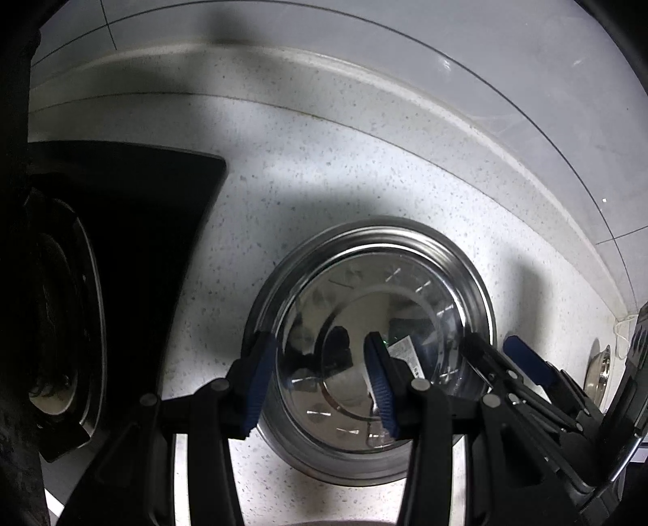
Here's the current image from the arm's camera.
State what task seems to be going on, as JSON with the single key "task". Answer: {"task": "reaching for or handling a round metal item with a gripper"}
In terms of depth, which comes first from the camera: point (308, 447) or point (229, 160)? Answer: Looks like point (308, 447).
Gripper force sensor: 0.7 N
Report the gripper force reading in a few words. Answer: 0.7 N
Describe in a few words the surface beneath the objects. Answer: A pale speckled countertop
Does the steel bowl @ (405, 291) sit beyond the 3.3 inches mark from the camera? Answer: Yes.
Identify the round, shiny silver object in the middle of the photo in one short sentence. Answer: It is a round metal dish or lid with a shiny, reflective centre.
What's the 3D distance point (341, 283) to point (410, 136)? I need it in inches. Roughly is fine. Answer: Estimated: 5 inches.
